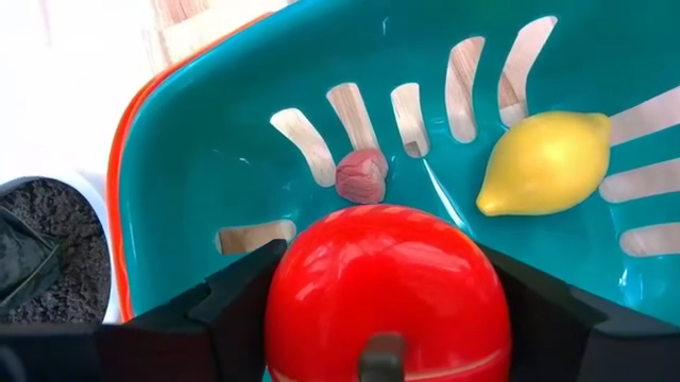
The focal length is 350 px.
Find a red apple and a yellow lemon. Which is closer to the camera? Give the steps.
Red apple: at (385, 295), depth ≈ 6.6 cm
Yellow lemon: at (544, 162), depth ≈ 13.8 cm
Depths: 6.6 < 13.8
Closer: red apple
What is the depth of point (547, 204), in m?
0.145
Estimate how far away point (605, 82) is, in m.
0.150
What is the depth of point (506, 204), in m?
0.152
